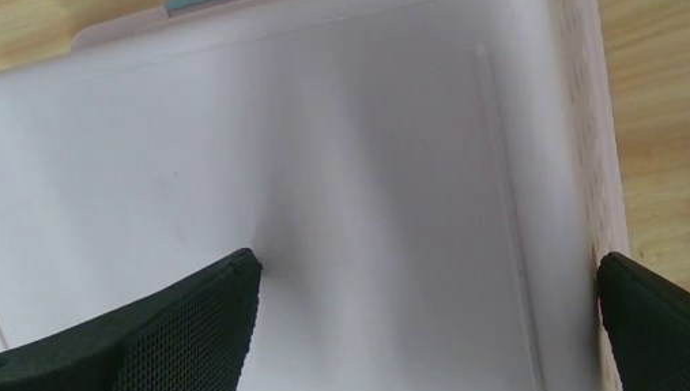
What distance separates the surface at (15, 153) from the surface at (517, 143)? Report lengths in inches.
5.2 inches
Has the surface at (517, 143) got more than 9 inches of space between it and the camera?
No.
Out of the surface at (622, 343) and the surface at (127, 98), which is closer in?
The surface at (622, 343) is in front.
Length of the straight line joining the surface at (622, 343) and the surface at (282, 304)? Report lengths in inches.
Looks like 3.2 inches.
